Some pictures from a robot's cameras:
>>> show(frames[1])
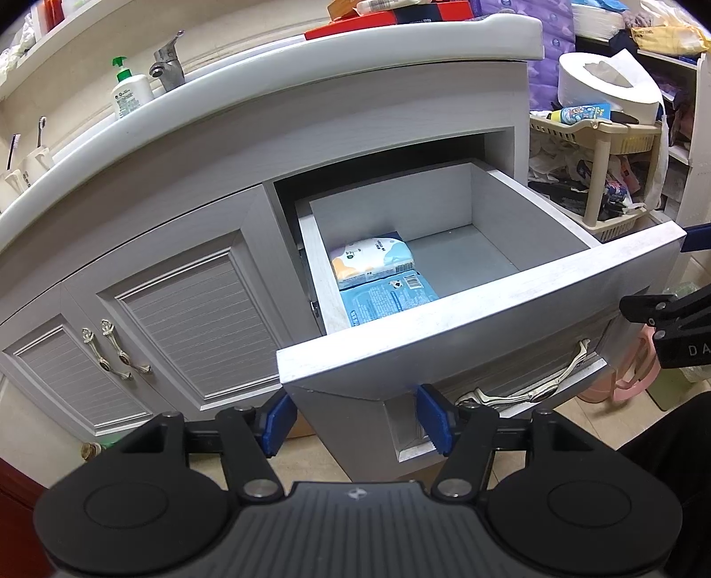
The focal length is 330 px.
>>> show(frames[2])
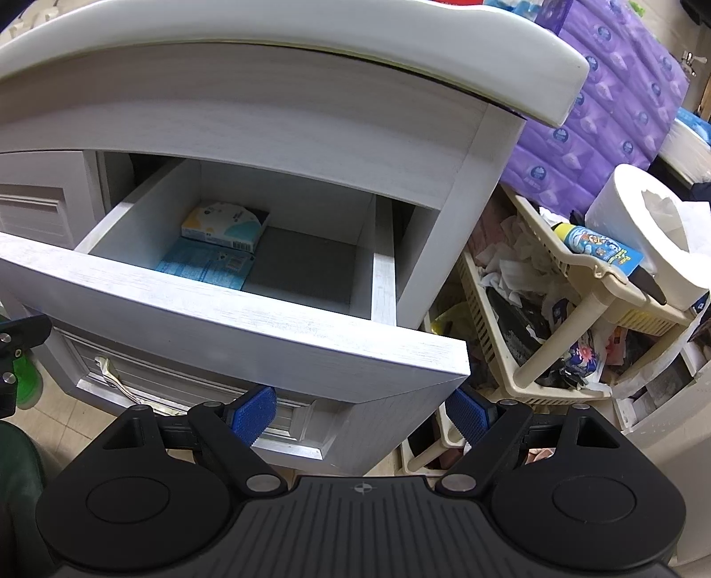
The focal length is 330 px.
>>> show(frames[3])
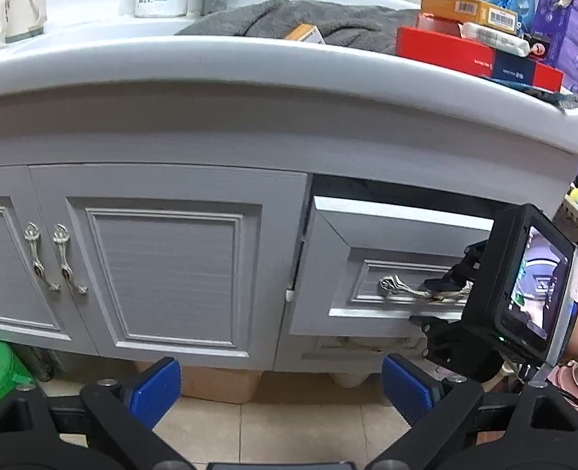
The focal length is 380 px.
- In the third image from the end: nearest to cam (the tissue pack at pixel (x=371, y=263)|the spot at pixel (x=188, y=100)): spot at pixel (x=188, y=100)
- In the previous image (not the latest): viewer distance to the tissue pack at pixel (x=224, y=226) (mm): 367
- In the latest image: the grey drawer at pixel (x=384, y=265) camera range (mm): 383
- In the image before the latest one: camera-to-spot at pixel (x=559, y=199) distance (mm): 407
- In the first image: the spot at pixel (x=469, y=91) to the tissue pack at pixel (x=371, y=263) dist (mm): 235
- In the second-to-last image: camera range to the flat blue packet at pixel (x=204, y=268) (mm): 337
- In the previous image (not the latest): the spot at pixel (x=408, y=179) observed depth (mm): 207
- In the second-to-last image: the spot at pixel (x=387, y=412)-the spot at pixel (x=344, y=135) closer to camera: spot at pixel (x=387, y=412)
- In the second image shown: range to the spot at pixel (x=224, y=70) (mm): 153
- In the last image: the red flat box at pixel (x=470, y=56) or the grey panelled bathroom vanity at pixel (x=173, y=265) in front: red flat box
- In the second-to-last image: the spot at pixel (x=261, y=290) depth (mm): 346
